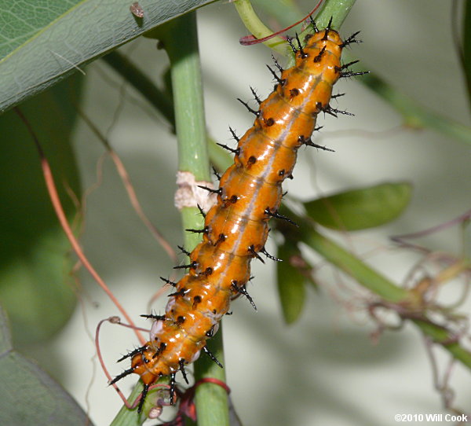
Input: Can you estimate how far the green leaf seen at (361,207) is from the surface at (31,291)? Answer in m.
Output: approx. 0.039 m
Input: Do you think the surface at (406,187) or the surface at (442,184) is closer to the camera?
Output: the surface at (406,187)
Input: How far apart, point to point, are the surface at (57,348) and the surface at (406,187)? Answer in m.
Output: approx. 0.063 m
Input: Which is more close to camera, the green leaf seen at (361,207) or the surface at (57,348)?
Output: the green leaf seen at (361,207)
